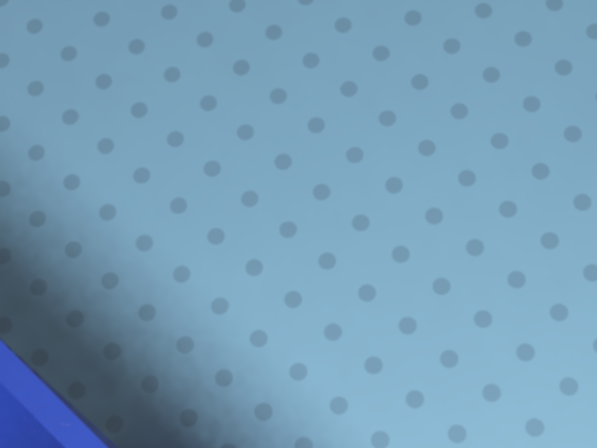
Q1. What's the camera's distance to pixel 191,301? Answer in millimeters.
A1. Approximately 697 mm.

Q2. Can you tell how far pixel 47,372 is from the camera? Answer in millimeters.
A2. Approximately 691 mm.

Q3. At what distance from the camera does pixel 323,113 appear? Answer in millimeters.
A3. Approximately 721 mm.

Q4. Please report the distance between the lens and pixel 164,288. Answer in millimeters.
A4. Approximately 700 mm.

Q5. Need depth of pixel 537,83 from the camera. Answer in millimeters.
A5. Approximately 717 mm.

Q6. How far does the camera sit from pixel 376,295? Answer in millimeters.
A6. Approximately 691 mm.

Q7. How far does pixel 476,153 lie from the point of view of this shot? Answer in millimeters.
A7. Approximately 709 mm.

